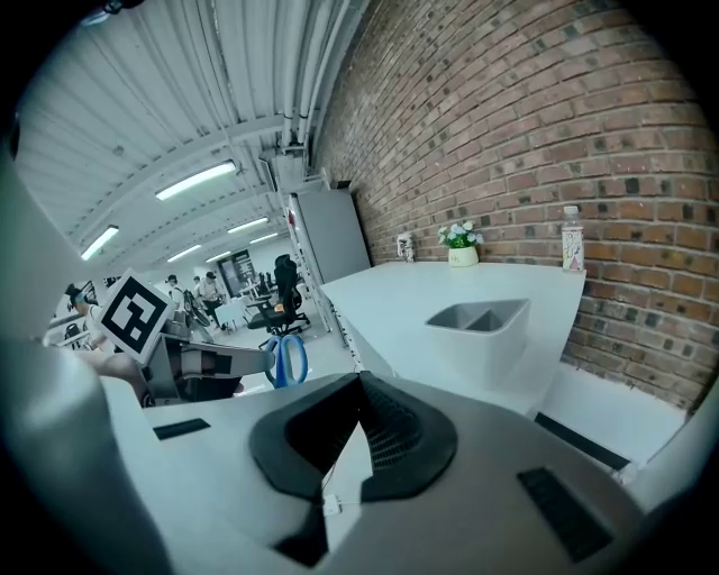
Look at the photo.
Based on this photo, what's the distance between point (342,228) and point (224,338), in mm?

3617 millimetres

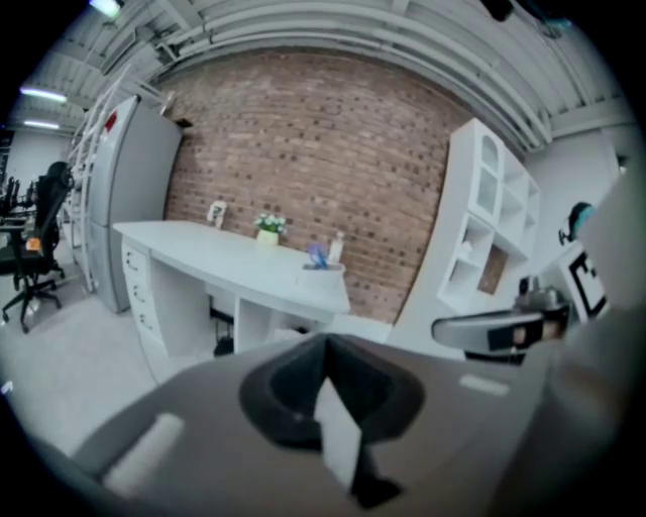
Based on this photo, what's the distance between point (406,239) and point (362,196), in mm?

416 millimetres

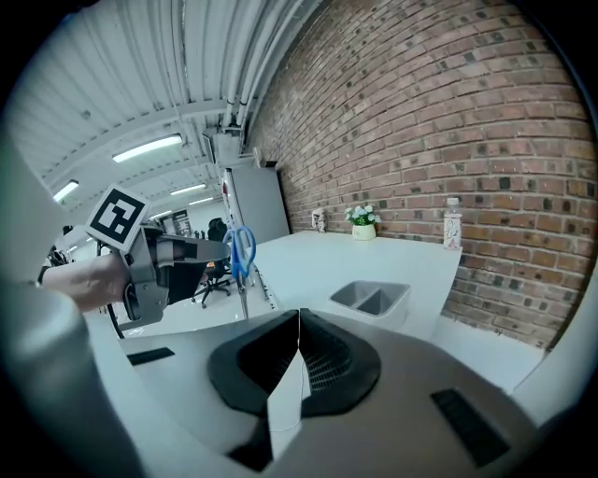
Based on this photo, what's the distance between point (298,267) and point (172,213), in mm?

4754 millimetres

